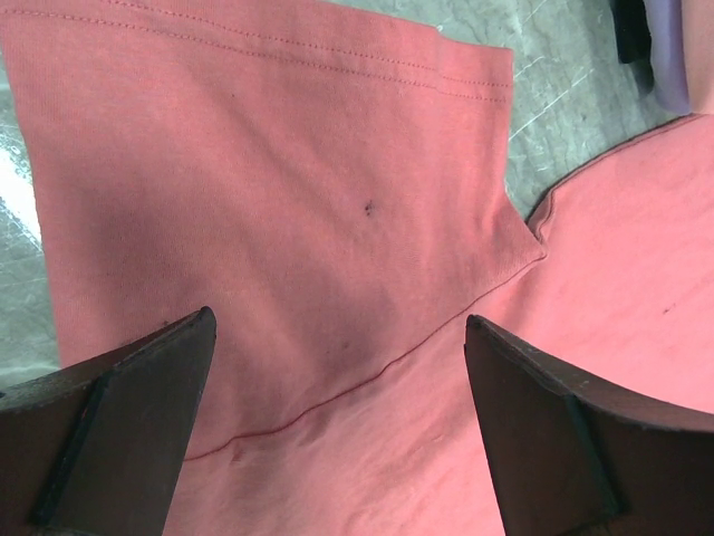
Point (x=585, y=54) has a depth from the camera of 8 inches.
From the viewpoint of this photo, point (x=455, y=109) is 8 inches away.
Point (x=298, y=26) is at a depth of 6 inches.
